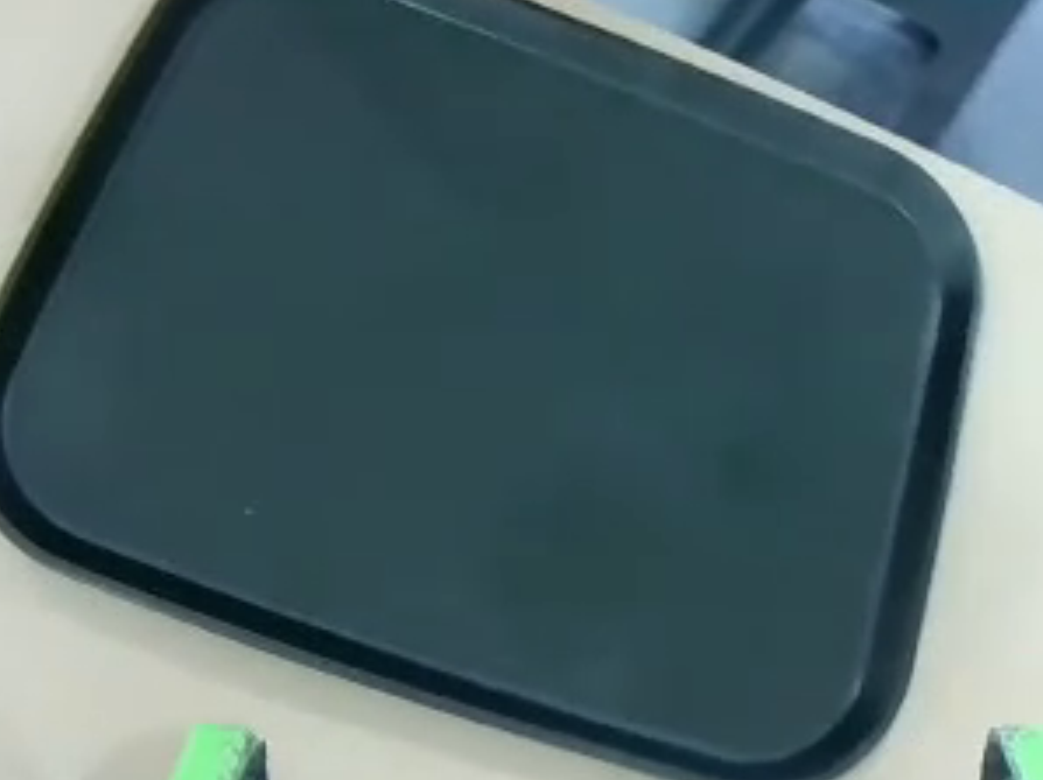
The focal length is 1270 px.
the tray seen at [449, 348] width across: 34.6 centimeters
